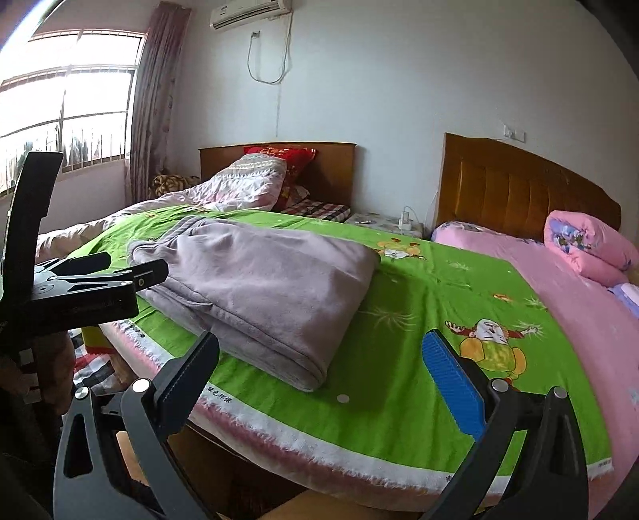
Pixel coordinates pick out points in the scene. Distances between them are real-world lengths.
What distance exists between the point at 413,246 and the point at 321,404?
418 millimetres

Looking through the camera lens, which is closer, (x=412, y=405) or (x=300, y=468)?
(x=300, y=468)

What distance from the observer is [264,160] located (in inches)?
58.35

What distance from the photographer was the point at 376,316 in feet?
0.912

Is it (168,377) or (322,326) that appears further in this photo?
(322,326)

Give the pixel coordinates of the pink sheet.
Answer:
(579, 304)

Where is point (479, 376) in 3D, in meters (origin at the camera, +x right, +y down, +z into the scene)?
(0.058, 0.040, 0.068)

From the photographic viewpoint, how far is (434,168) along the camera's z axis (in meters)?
1.462

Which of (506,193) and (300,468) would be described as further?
(506,193)

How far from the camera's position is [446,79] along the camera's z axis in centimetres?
117.6

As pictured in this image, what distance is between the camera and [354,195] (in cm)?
173.7

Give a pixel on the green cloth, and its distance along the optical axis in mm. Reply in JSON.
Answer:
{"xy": [419, 304], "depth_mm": 304}

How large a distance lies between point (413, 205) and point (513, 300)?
142.2cm

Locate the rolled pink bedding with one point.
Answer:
(587, 248)

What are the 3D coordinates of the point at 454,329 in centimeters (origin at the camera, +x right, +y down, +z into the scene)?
(16.1, 7.5, 25.4)

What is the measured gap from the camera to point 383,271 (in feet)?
1.269

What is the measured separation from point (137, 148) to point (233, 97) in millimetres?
1080

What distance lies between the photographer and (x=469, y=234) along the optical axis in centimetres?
104.9

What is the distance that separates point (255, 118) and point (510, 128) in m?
2.028

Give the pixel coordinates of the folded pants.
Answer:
(256, 288)

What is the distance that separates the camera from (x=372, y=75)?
135.4 cm
